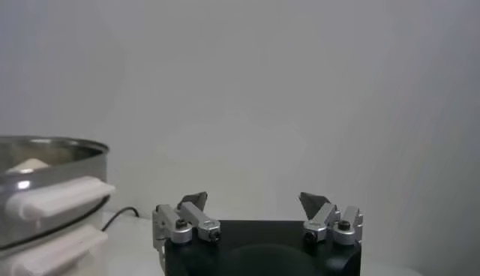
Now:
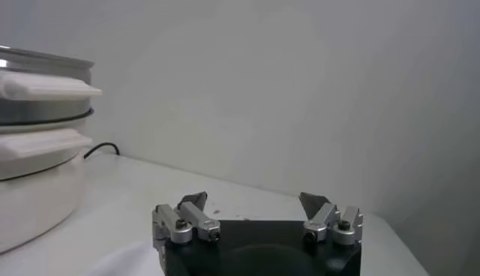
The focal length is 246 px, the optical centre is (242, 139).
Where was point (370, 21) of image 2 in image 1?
[376, 71]
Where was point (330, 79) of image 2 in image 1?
[342, 130]
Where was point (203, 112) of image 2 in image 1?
[217, 171]
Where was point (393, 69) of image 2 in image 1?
[407, 115]
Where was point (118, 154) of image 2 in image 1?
[137, 216]
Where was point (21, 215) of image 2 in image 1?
out of view
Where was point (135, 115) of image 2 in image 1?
[152, 177]
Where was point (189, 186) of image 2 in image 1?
hidden
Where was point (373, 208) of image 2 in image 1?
[408, 262]
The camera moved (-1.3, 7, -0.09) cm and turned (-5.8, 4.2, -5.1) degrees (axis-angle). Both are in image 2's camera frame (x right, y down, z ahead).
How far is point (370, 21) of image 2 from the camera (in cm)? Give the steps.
Same point in image 1: (376, 71)
Lens distortion: small
Corrected for the turn = (376, 71) rotated by (5.8, -4.2, 5.1) degrees = (364, 58)
Disparity in y = 58 - 21 = 37 px
Pixels from centre = 58 - 139 = -81 px
Depth = (focal length * move down - pixels from centre * move ahead) / disparity = (246 * 7 - (-81) * (-0.09)) / 37 = (1722 - 7.29) / 37 = 1714.71 / 37 = 46.3 cm
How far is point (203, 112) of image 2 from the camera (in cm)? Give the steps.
Same point in image 1: (217, 171)
Lens distortion: small
Corrected for the turn = (217, 171) rotated by (5.8, -4.2, 5.1) degrees = (197, 143)
Disparity in y = 143 - 112 = 31 px
Pixels from centre = 143 - 139 = 4 px
Depth = (focal length * move down - pixels from centre * move ahead) / disparity = (246 * 7 - 4 * (-0.09)) / 31 = (1722 - (-0.36)) / 31 = 1722.36 / 31 = 55.6 cm
